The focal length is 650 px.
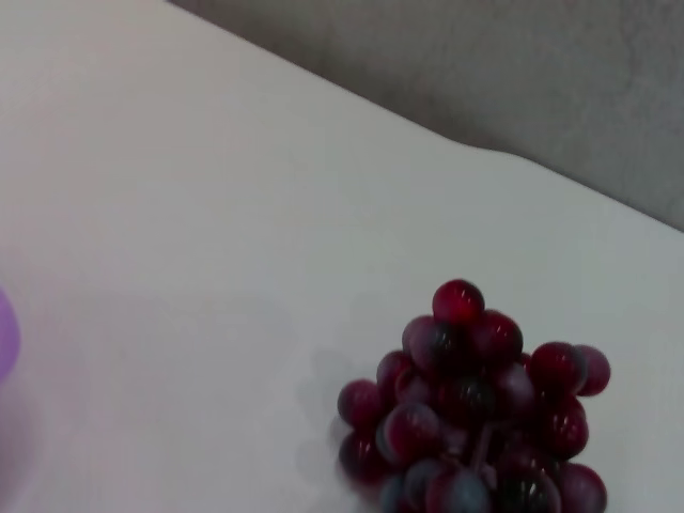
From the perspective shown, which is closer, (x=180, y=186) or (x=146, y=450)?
(x=146, y=450)

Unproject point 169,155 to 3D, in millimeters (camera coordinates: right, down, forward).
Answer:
(-100, -57, 362)

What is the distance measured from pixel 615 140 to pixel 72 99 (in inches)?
13.55

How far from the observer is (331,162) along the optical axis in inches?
15.85

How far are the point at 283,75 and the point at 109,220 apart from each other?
8.06 inches

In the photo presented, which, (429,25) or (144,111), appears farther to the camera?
(429,25)

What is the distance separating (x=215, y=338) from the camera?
0.905 ft

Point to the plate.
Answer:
(5, 332)

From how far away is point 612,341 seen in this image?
349 mm

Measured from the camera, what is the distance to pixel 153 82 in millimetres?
415

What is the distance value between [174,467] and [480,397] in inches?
4.30

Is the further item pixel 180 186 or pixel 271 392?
pixel 180 186

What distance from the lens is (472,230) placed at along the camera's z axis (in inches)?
15.33

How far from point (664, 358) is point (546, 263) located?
0.080 m

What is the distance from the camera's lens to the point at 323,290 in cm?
31.6

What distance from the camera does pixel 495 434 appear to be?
0.715 ft

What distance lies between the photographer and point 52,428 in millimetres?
228

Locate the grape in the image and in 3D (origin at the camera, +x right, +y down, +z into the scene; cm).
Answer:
(470, 406), at (4.0, 4.9, 21.4)

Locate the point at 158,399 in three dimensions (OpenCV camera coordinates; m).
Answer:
(-0.072, 0.054, 0.247)
